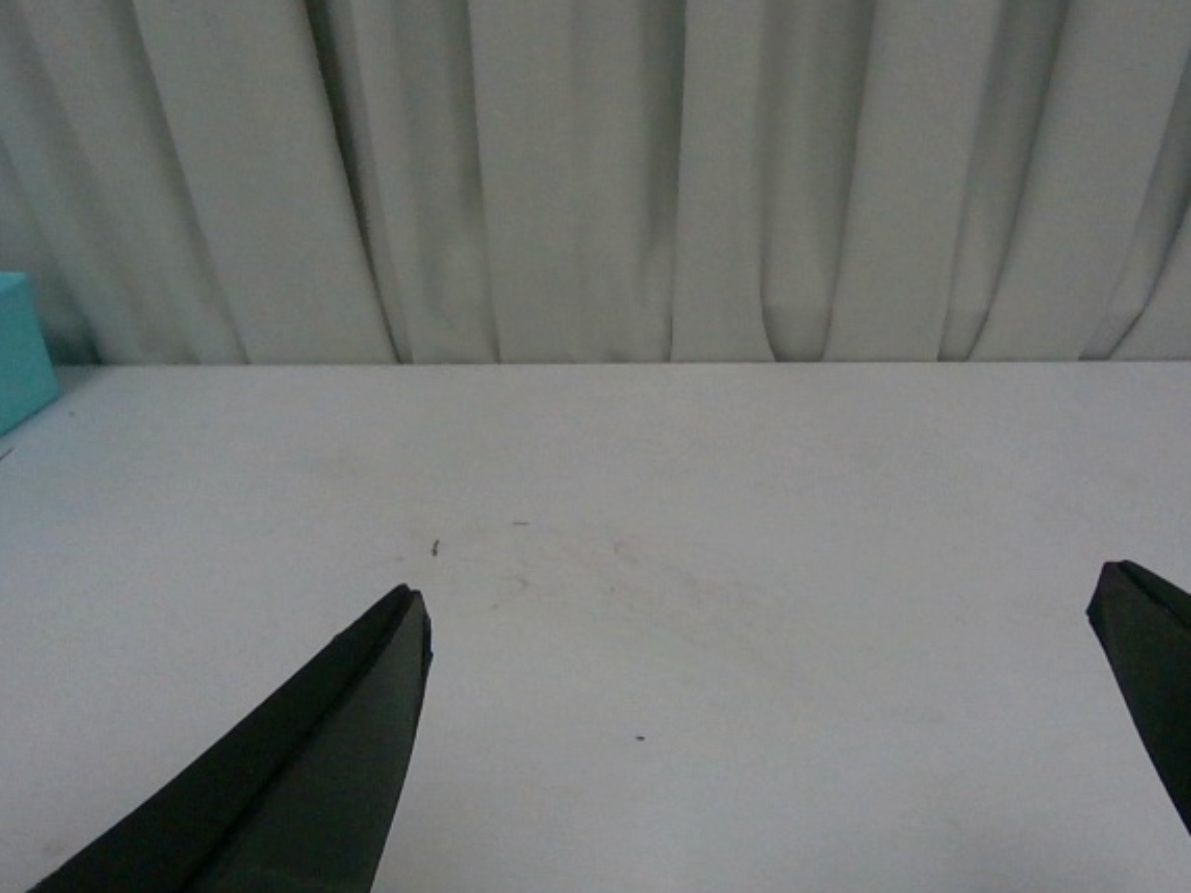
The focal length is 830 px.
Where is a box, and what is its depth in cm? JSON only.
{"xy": [19, 350], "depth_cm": 58.8}
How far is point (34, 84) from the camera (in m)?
0.542
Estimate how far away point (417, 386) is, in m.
0.671
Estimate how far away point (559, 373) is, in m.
0.686
